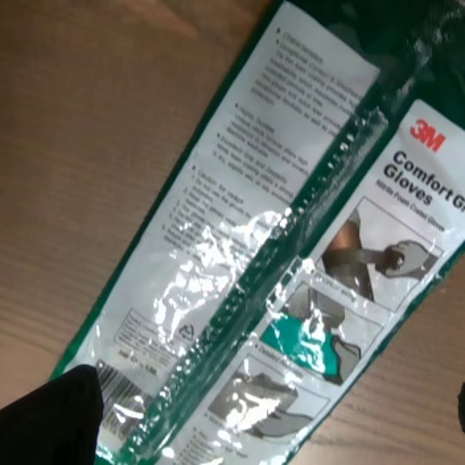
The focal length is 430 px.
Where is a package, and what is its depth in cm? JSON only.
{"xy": [396, 107], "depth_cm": 17.9}
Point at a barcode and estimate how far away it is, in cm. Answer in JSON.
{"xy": [126, 400], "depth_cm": 22.4}
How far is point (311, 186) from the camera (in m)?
0.187
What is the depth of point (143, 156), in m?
0.202
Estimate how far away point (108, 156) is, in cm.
20.3
